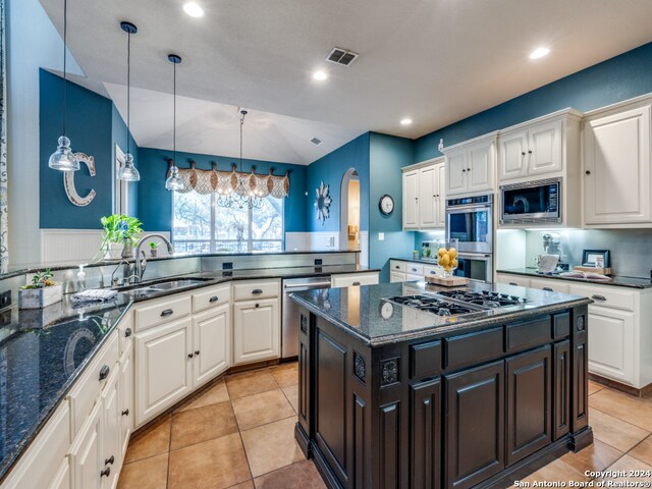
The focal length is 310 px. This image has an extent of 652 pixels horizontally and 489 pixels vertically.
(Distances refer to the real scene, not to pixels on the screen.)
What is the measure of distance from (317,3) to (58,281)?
256 centimetres

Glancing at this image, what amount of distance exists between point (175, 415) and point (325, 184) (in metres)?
5.05

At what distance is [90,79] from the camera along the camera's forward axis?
3443 millimetres

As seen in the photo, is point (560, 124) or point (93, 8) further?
point (560, 124)

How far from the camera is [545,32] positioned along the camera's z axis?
8.11 ft

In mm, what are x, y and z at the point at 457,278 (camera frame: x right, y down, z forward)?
(1005, 260, 2342)

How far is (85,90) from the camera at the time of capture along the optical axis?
3.64m

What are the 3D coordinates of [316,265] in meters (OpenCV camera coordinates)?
(-0.12, 0.27, 3.93)

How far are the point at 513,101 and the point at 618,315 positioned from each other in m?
2.63

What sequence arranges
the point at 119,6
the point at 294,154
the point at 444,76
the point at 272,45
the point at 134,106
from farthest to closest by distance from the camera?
the point at 294,154, the point at 134,106, the point at 444,76, the point at 272,45, the point at 119,6

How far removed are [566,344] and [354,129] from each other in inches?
162

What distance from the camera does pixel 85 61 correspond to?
9.57 ft

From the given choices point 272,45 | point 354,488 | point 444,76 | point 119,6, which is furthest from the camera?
point 444,76

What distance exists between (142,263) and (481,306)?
2481 mm

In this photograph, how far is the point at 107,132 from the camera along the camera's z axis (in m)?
3.90

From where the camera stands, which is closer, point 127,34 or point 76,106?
point 127,34

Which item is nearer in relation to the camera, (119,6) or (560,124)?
(119,6)

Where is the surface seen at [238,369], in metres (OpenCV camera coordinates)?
(-0.85, 1.22, 3.01)

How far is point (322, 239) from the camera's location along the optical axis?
6840mm

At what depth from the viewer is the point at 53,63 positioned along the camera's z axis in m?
3.42

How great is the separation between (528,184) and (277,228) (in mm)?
5455

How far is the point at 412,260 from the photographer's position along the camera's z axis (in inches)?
179

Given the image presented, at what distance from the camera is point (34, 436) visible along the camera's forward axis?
66cm
